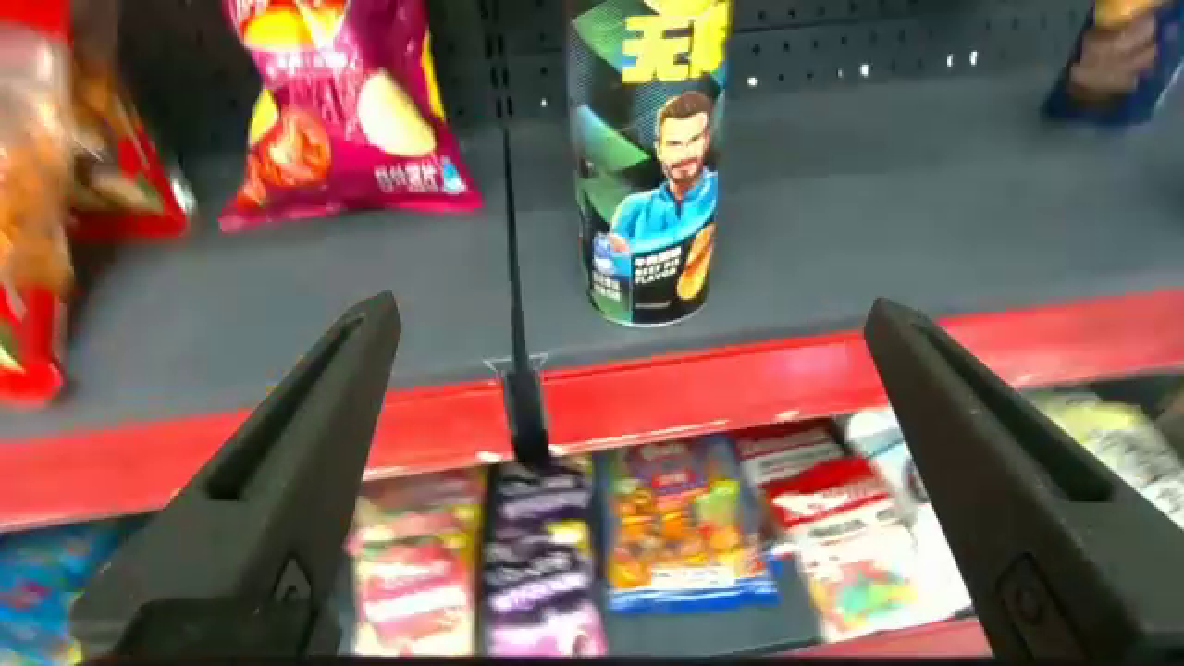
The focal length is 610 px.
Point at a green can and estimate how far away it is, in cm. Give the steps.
Pixel: (652, 167)
Opposite edges: (578, 163), (716, 163)
Size in the image = 716 - 578 = 138 px
True size ≈ 5.7 cm
Depth = focal length × true size / size in the image = 610 × 5.7 / 138 = 25.2 cm
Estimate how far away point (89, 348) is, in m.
0.309
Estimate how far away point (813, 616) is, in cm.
57.6
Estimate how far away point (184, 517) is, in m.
0.074
